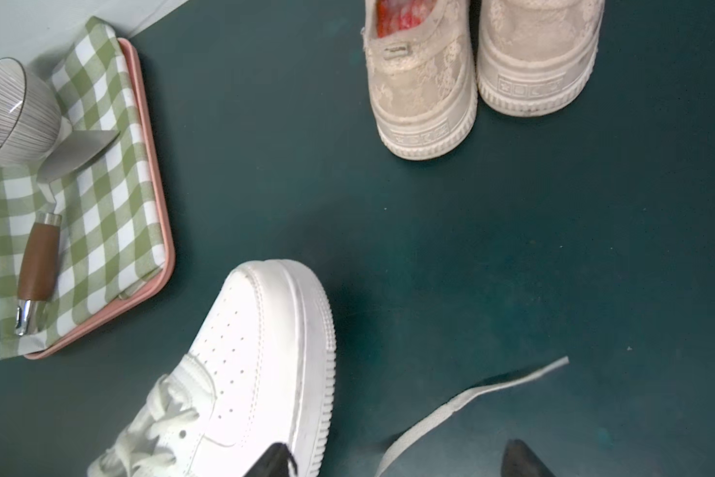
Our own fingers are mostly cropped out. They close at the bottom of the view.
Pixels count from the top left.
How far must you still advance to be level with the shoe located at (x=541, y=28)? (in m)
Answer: 0.173
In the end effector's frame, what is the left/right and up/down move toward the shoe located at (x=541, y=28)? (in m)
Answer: 0.091 right, 0.125 up
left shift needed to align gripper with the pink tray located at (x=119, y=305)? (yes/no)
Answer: Yes
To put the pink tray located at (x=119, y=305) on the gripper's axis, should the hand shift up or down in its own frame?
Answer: down
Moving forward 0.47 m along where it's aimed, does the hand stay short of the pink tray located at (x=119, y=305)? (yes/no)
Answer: No
